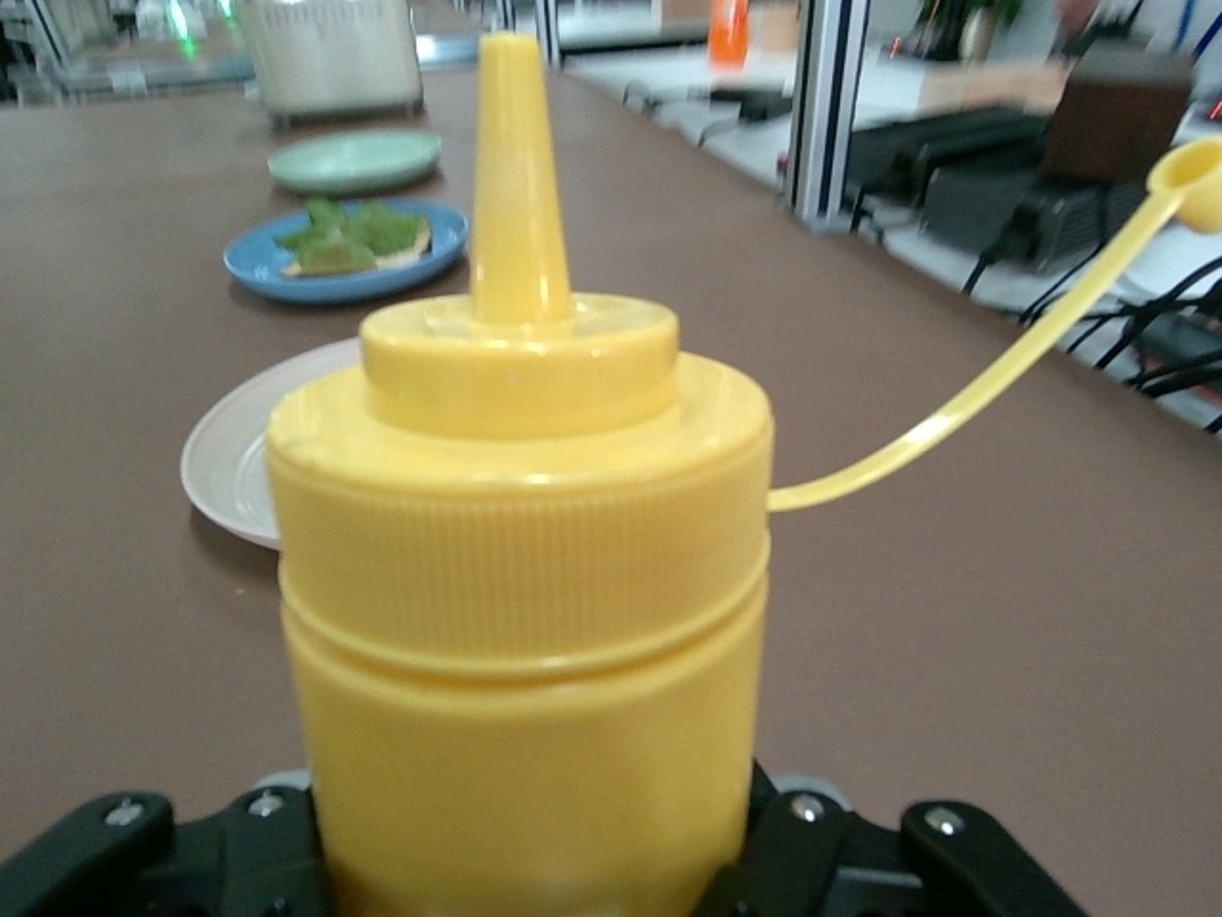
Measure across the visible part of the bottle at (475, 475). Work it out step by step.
True span ≈ 4.9 cm
Opposite edges: (270, 475), (770, 475)
Span in the image = 770 − 270 = 500 px
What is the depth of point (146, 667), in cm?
28.4
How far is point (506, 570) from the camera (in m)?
0.064
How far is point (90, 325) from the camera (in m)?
0.550
